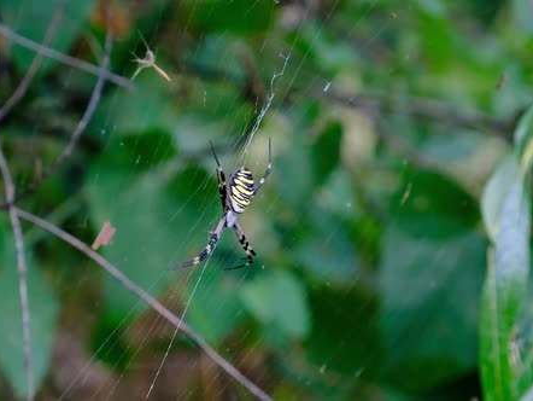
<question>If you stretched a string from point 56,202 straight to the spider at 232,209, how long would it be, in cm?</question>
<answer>~6.2 cm</answer>
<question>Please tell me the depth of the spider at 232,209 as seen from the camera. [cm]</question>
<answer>33.6 cm.</answer>
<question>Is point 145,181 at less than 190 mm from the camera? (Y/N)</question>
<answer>N</answer>
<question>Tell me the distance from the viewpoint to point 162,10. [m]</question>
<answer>Somewhere near 0.330 m.</answer>
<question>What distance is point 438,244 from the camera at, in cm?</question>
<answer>About 36.1 cm from the camera.</answer>
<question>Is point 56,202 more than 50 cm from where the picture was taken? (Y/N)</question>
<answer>N</answer>
